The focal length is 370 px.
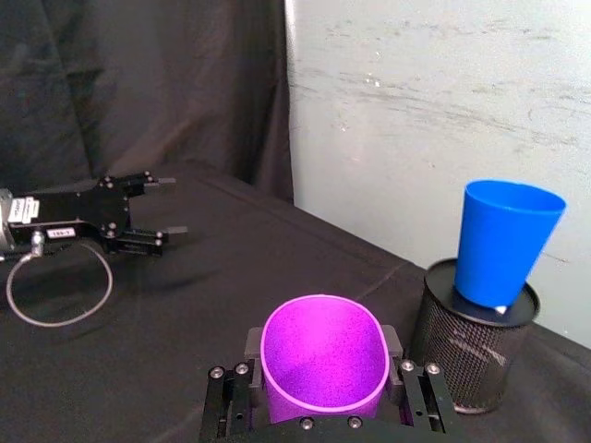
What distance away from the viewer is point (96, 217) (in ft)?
1.111

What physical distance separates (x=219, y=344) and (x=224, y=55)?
0.687 metres

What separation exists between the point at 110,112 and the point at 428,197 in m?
0.683

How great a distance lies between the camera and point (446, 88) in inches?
25.77

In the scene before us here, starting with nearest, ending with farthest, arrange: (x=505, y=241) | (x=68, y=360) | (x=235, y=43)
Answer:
1. (x=505, y=241)
2. (x=68, y=360)
3. (x=235, y=43)

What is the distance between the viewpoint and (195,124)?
846 mm

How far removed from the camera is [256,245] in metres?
0.523

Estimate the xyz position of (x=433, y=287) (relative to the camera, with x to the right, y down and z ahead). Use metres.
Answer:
(0.108, 0.051, 0.283)

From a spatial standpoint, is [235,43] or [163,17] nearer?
[163,17]

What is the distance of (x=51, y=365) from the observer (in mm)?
326

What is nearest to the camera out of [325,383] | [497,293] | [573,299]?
[325,383]

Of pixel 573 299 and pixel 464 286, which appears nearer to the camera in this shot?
pixel 464 286

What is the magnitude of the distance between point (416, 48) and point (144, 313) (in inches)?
25.33

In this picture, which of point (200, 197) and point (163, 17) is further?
point (163, 17)

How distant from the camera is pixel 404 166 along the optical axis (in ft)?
2.546

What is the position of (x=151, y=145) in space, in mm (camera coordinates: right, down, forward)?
(-323, -174, 819)

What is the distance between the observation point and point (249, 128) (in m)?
0.928

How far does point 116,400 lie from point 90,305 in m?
0.137

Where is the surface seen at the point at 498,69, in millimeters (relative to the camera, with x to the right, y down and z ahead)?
(328, -246, 581)

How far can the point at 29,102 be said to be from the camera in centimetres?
65.4

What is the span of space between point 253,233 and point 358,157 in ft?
1.357

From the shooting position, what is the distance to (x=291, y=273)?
0.464 metres

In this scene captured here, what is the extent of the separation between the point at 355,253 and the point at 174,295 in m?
0.244
